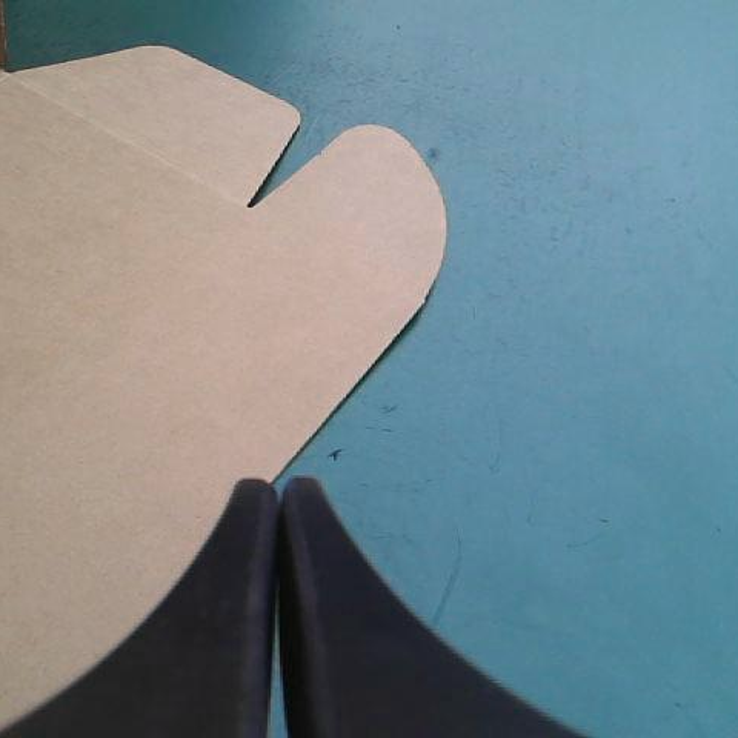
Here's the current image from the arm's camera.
To line up with the lid seen at (6,339), the gripper must shift left.
The remaining forward travel before the fingers are even with the lid seen at (6,339) is 0.194 m.
